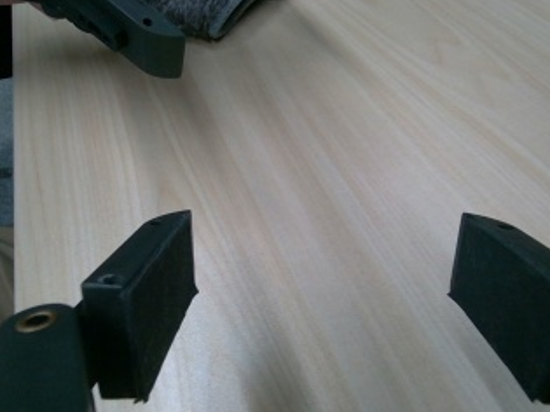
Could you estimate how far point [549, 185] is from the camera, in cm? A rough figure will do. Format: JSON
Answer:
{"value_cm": 16}
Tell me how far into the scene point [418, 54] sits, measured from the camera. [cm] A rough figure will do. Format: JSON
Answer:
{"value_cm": 22}
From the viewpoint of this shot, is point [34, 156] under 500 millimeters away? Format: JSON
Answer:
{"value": true}
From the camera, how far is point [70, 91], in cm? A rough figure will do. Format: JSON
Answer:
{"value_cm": 24}
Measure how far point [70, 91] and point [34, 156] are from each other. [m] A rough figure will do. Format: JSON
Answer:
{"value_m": 0.05}
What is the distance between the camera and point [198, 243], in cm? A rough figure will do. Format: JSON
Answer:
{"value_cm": 16}
